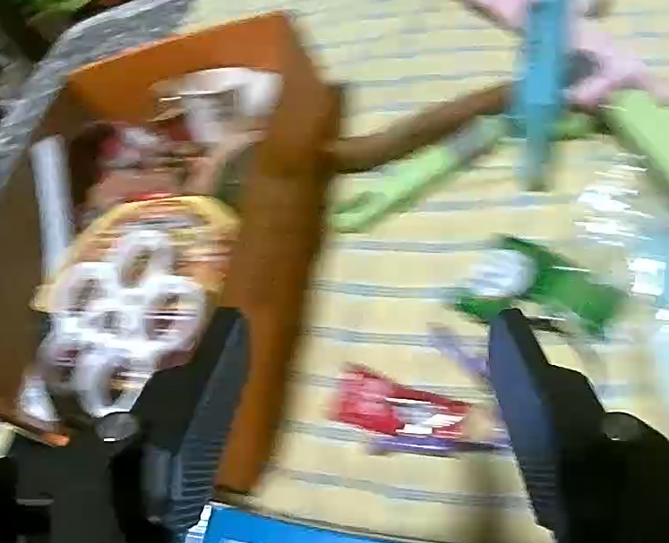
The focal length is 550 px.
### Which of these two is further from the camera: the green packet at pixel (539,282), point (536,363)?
Between the green packet at pixel (539,282) and point (536,363), the more distant from the lens is the green packet at pixel (539,282).

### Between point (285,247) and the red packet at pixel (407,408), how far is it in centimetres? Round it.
Measured in 3D, the distance from the red packet at pixel (407,408) to point (285,247) is 11cm.

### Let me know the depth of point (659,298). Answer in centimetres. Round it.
Seen from the camera, point (659,298) lies at a depth of 24cm.

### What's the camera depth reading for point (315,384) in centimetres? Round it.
Point (315,384) appears at a camera distance of 32cm.

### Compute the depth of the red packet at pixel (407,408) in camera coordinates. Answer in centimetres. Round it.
The red packet at pixel (407,408) appears at a camera distance of 29cm.

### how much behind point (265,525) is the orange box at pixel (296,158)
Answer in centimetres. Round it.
Relative to the camera, the orange box at pixel (296,158) is deeper than point (265,525) by 10cm.

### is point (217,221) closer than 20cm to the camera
no

